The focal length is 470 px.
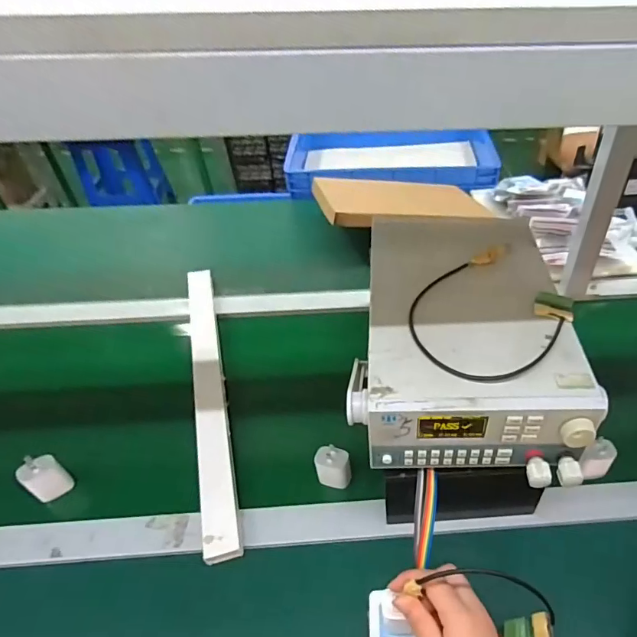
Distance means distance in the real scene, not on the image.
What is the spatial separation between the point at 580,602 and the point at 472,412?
266mm

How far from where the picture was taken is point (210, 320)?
0.840 m

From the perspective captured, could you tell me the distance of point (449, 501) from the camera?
0.519 metres

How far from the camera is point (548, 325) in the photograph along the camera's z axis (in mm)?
452

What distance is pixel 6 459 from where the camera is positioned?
2.083ft

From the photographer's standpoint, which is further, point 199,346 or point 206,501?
point 199,346

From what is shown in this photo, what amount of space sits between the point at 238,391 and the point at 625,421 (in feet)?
2.914

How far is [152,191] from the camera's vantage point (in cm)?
279.3

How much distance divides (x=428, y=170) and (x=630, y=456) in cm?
84.7

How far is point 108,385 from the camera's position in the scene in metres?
1.121

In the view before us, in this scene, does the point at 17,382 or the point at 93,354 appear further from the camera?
the point at 93,354

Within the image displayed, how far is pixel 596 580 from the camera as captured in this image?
41.7 centimetres

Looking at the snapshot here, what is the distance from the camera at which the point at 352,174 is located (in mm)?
1210

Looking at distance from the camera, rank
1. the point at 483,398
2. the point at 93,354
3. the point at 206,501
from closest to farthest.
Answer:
the point at 483,398, the point at 206,501, the point at 93,354

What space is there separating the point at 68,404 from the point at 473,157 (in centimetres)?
116.6

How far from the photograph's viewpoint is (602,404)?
0.369 meters

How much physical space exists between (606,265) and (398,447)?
67.7 centimetres

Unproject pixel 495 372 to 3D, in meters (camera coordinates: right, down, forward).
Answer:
(0.166, 0.050, 0.410)

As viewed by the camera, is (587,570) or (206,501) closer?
(587,570)

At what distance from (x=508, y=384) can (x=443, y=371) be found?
0.201 feet

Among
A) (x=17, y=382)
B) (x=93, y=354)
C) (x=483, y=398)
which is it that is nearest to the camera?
(x=483, y=398)

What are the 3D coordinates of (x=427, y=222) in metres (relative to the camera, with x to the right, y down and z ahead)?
(0.152, -0.123, 0.647)

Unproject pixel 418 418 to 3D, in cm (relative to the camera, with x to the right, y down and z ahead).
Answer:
(9.1, 9.1, 40.1)
